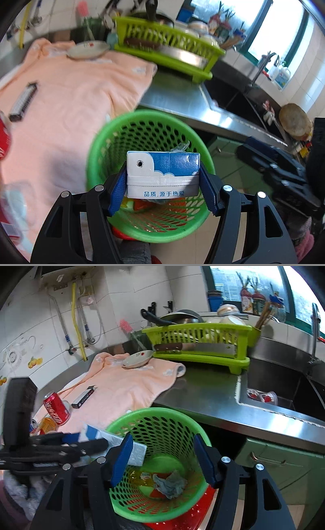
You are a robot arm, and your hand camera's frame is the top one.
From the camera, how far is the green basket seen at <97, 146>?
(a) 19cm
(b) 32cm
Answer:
(a) 19cm
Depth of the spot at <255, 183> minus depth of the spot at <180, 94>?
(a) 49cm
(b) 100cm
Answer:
(a) 49cm
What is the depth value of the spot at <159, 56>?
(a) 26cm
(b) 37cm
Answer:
(b) 37cm
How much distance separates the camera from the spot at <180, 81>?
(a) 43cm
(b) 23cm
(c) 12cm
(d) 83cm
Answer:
(a) 43cm
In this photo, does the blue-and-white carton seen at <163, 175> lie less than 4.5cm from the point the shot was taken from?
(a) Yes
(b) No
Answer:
(b) No
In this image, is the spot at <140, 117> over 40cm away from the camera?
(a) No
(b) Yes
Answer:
(a) No
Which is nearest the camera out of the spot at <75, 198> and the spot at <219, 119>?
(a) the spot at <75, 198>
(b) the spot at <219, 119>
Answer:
(a) the spot at <75, 198>
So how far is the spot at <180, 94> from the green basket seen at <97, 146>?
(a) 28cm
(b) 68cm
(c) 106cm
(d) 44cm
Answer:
(a) 28cm
